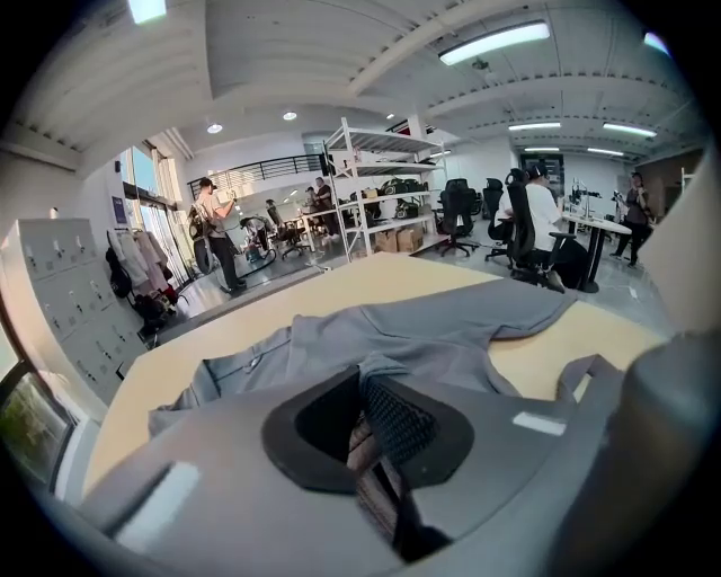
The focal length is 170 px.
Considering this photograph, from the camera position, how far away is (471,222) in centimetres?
221.1

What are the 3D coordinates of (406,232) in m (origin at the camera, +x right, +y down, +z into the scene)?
(0.683, -0.765, 2.334)

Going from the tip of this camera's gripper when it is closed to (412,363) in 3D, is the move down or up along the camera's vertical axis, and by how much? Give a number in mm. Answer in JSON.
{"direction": "down", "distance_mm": 40}

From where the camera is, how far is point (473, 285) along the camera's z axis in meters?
0.324

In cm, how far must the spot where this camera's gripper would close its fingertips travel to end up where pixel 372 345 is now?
12.6

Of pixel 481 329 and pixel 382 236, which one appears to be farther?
pixel 382 236

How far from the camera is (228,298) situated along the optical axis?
2004 mm

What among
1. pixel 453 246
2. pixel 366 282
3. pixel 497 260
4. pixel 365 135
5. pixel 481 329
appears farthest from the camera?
pixel 453 246

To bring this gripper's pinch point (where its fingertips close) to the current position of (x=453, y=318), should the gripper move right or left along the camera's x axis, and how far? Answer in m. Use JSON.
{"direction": "right", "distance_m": 0.143}

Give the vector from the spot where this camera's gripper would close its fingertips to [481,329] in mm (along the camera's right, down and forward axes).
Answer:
(159, 6, 88)

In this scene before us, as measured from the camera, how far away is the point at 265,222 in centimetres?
433.8

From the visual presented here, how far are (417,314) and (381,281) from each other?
0.179m

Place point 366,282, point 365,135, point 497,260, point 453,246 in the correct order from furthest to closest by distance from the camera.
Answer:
point 453,246 → point 497,260 → point 365,135 → point 366,282

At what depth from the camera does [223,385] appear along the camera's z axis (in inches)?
7.86

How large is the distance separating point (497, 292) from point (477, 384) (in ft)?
0.746

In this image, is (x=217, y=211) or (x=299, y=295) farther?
(x=217, y=211)

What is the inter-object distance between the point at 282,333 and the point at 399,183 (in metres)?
2.662

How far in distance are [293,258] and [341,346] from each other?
3309 millimetres

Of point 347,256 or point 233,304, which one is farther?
point 347,256

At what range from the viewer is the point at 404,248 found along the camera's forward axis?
8.040ft

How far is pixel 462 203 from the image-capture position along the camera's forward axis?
80.95 inches

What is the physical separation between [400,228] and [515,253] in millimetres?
1621

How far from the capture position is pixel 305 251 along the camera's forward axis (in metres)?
3.521

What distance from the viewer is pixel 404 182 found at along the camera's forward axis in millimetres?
2346

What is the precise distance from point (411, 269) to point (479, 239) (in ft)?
11.297

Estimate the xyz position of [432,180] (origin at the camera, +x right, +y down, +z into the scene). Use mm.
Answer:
(1410, -2020, 2814)

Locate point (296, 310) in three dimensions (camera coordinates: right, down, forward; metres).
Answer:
(-0.147, 0.059, 0.389)
